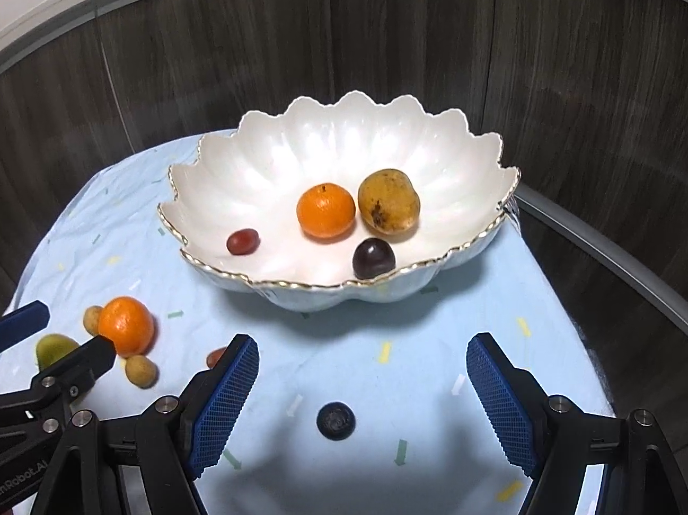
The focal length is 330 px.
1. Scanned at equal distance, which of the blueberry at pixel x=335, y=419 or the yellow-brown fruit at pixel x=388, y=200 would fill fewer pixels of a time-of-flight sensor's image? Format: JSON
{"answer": "the blueberry"}
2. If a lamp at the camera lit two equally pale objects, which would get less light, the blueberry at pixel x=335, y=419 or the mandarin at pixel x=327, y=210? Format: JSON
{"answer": "the mandarin"}
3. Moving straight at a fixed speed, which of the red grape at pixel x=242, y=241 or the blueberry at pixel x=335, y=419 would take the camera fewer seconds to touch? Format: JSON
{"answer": "the blueberry"}
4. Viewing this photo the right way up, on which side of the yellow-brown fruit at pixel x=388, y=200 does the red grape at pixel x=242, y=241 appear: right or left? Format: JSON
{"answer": "left"}
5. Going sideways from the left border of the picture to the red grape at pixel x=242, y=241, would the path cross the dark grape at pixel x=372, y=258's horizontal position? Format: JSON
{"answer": "no"}
